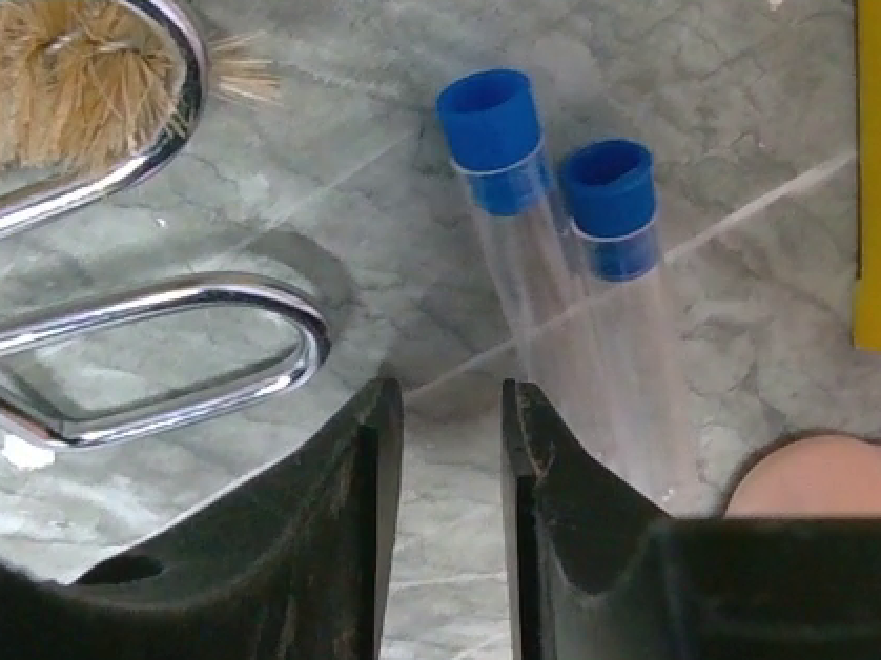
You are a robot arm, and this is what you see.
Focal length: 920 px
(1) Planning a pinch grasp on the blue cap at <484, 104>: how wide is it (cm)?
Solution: 1.2 centimeters
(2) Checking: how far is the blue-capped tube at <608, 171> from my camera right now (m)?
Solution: 0.133 meters
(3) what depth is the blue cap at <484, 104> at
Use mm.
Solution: 118 millimeters
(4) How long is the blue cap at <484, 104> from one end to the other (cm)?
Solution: 2.0 centimeters
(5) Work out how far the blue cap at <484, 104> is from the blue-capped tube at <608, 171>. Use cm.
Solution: 2.4 centimeters
